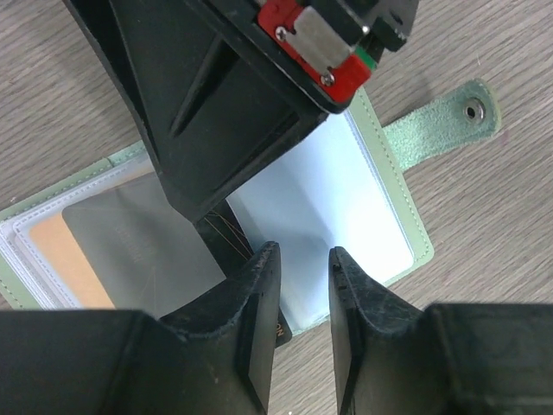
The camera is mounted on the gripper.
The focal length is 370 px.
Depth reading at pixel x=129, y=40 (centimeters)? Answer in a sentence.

The estimated depth of pixel x=129, y=40 from the camera is 9.3 cm.

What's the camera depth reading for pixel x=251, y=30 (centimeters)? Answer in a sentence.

Along the camera's viewing axis, pixel x=251, y=30 is 6.2 cm out.

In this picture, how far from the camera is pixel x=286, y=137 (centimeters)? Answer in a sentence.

From where the picture was taken, pixel x=286, y=137 is about 8.2 cm away.

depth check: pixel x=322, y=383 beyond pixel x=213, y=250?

yes

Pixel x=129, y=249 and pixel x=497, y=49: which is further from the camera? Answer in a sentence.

Seen from the camera, of pixel x=129, y=249 and pixel x=497, y=49 the further one is pixel x=497, y=49.

